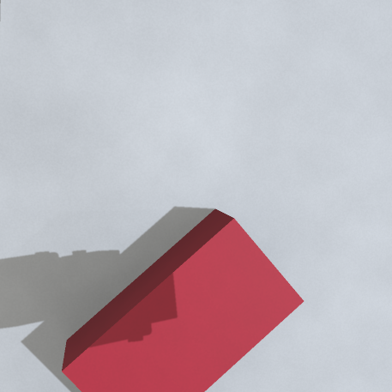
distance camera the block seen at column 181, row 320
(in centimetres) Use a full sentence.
Along the camera's viewing axis, the block seen at column 181, row 320 is 18.3 centimetres out.
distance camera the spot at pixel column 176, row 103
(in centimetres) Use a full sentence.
Along the camera's viewing axis, the spot at pixel column 176, row 103 is 20.6 centimetres out.
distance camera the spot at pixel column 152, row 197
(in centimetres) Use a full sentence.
Along the camera's viewing axis, the spot at pixel column 152, row 197 is 20.7 centimetres out.
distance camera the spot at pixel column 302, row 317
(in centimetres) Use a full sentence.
Along the camera's viewing axis, the spot at pixel column 302, row 317 is 22.5 centimetres out.
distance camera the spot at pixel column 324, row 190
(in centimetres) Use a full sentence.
Along the camera's viewing axis, the spot at pixel column 324, row 190 is 22.1 centimetres out.
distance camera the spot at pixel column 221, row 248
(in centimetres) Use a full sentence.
Along the camera's viewing axis, the spot at pixel column 221, row 248 is 18.4 centimetres out.
